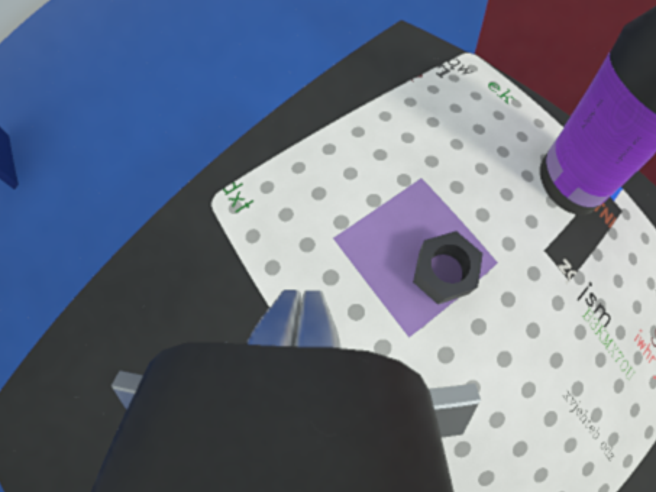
The distance of point <90, 41> from the bottle seen at <637, 94> is about 2.55 m.
The range from the camera to the nut seen at <456, 252> is 0.21 m.
How much farther point <307, 139> is than the bottle seen at <637, 94> from the camera: 0.15 m.
The picture puts point <217, 293> at a depth of 0.23 m.
Between point <31, 400> and point <90, 41>, the one lying at greater depth is point <90, 41>.
The z-distance from the camera to point <23, 261> is 1.05 m.
Measured from the camera, point <414, 232> is 0.23 m away.
In this image, the depth of point <115, 317> is roughly 0.23 m.
